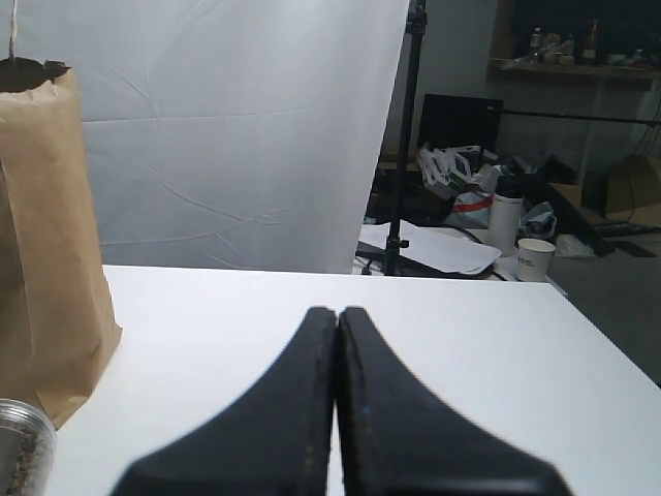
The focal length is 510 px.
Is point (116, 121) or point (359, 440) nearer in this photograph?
point (359, 440)

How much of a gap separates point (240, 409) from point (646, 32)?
3.746 metres

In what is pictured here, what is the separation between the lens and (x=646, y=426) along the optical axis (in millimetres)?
450

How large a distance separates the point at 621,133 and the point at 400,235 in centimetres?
269.7

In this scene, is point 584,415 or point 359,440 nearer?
point 359,440

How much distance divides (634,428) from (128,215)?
894mm

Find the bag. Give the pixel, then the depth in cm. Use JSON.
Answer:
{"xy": [41, 237], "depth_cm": 34.4}

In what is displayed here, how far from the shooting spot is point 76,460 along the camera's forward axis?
36.6 cm

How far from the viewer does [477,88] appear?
334.6 centimetres

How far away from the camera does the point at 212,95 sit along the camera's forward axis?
961 millimetres

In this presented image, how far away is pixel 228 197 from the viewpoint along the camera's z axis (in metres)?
1.024

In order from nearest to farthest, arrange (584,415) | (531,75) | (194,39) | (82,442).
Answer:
(82,442)
(584,415)
(194,39)
(531,75)

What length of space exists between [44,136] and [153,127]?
66.8 cm

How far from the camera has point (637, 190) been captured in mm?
3038

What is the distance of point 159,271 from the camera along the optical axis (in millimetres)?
679

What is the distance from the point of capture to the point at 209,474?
52 millimetres

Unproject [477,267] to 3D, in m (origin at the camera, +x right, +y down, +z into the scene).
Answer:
(0.307, 0.084, 1.058)

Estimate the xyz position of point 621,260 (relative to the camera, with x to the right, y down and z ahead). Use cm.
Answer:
(150.0, 17.6, 264.3)
